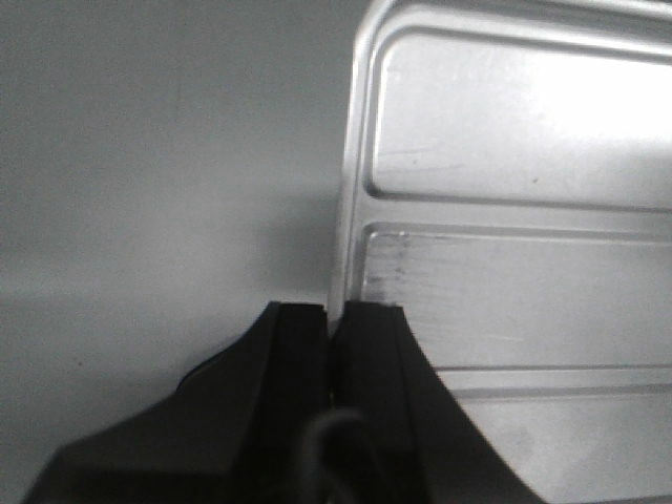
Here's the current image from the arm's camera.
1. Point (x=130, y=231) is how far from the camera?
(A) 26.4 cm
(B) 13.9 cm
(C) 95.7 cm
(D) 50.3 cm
(C)
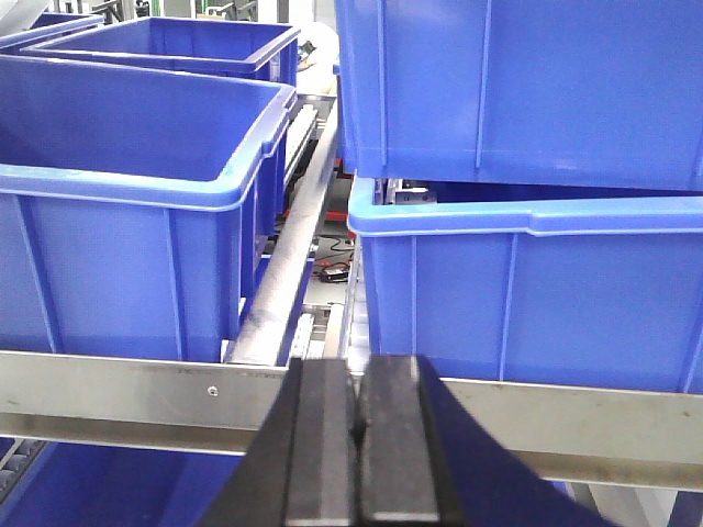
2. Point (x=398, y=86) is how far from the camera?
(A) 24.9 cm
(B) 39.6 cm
(B)
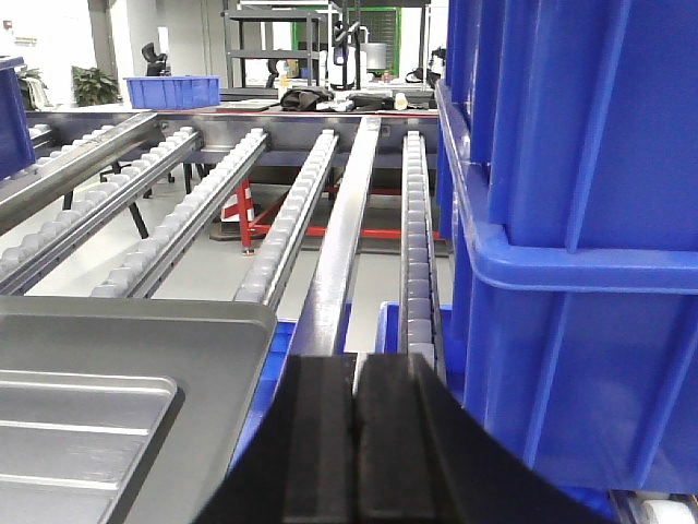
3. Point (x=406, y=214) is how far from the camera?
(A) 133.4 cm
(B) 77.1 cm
(B)
